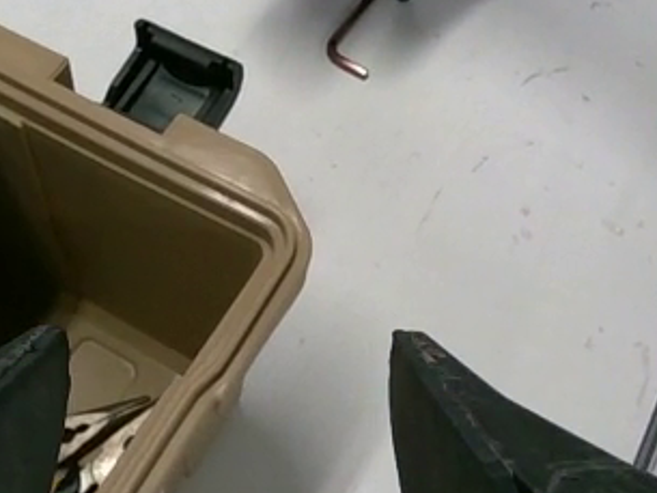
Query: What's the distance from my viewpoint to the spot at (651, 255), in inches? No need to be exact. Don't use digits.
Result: twenty inches
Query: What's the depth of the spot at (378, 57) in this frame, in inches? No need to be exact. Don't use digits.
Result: twenty-two inches
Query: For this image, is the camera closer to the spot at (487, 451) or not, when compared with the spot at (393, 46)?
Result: yes
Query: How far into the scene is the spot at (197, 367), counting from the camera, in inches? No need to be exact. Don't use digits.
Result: eleven inches
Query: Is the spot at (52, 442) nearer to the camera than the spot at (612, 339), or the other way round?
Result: the spot at (52, 442)
